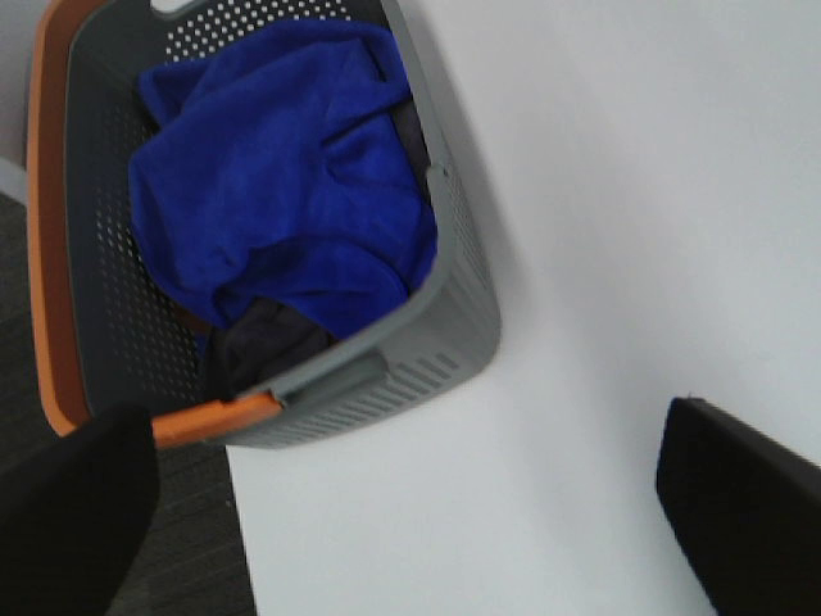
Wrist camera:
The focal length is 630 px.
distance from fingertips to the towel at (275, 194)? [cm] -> Around 43 cm
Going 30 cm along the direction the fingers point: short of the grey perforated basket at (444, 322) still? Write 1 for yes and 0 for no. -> 0
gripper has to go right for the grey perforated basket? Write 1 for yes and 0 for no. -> 1
